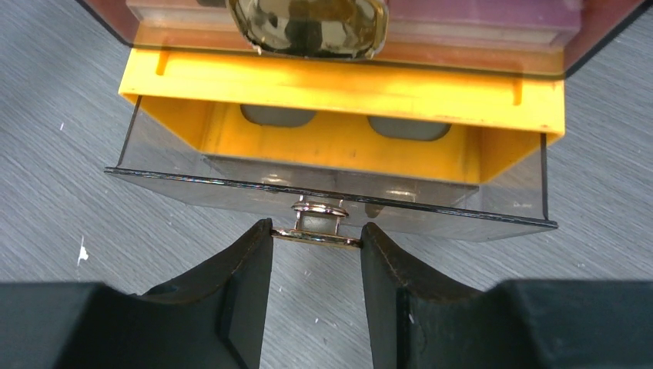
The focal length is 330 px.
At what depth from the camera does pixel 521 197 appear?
0.133 meters

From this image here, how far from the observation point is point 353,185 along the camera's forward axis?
7.40 inches

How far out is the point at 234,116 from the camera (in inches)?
7.76

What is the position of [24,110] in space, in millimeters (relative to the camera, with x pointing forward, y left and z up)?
(309, 280, 74)

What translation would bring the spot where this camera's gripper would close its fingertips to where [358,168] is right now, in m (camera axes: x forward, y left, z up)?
(0.038, -0.023, 0.029)

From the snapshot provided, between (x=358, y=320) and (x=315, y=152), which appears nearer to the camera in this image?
(x=315, y=152)

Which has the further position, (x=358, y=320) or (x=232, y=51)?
(x=358, y=320)

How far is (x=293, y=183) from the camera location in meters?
0.194

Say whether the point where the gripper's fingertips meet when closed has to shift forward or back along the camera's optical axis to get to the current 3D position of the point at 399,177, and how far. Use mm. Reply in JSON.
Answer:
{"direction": "forward", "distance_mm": 34}

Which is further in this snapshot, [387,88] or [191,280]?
[387,88]

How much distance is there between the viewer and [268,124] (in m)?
0.194

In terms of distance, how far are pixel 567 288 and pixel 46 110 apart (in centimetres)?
40.2

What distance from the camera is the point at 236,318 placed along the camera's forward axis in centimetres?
8.4

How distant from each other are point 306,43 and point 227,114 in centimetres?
11.9

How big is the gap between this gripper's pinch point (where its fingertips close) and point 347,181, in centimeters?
4.8

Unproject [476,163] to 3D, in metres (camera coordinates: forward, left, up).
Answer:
(0.177, -0.082, 0.014)

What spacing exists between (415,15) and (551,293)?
9.2 centimetres

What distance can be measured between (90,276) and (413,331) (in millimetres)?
288

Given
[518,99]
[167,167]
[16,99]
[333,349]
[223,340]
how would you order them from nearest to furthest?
[223,340] < [518,99] < [167,167] < [333,349] < [16,99]

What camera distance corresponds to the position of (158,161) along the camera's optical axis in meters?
0.155

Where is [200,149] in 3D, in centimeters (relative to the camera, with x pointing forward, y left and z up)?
(19.4, 7.1, 2.3)

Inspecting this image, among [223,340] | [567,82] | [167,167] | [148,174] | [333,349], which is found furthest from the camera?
[567,82]

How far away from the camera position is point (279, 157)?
0.194m

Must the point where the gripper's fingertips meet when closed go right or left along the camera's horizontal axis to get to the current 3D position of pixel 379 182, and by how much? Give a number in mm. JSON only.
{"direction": "right", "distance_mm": 35}

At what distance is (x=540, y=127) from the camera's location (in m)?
0.110

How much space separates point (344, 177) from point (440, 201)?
0.054m

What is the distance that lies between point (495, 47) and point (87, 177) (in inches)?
12.50
